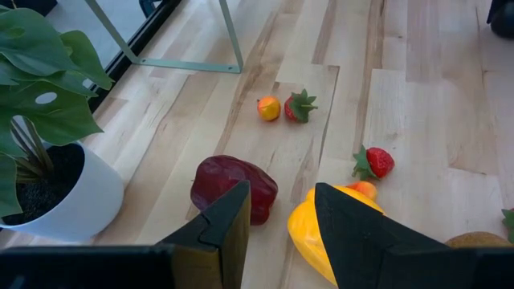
Need to move the gripper toward the yellow pepper at pixel 302,223 — which way sideways should it go?

right

In this gripper-camera shot, is the yellow fruit at pixel 268,107 positioned more than 500 mm from the fingertips, measured point to point? Return a boolean.

False

If the robot picked up the yellow fruit at pixel 268,107 and carried it to the yellow pepper at pixel 302,223, would that object end up farther from the camera or closer to it than where it started?

closer

